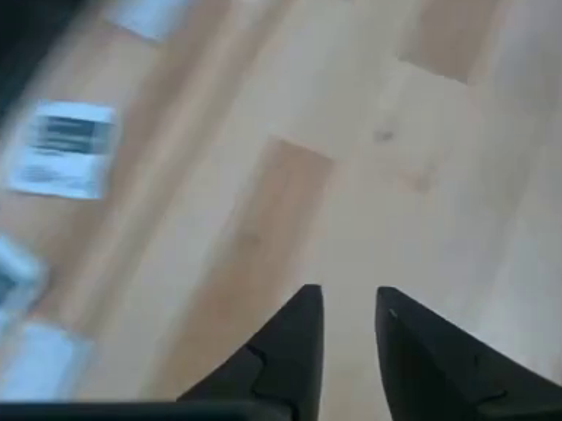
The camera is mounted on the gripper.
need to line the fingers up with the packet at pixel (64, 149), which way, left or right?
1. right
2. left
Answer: 2. left
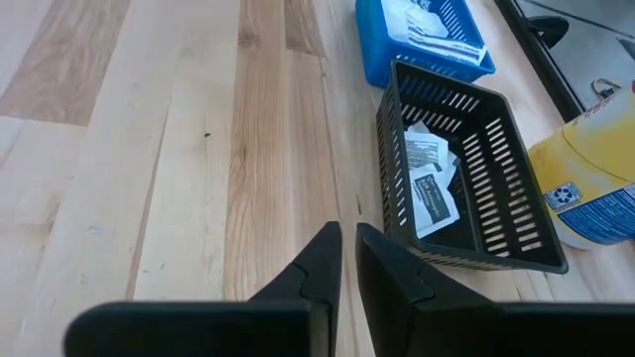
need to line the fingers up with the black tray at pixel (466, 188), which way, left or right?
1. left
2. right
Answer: 2. right
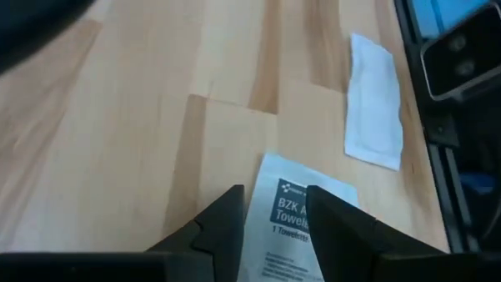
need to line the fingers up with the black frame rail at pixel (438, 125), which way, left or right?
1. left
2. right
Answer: 2. right
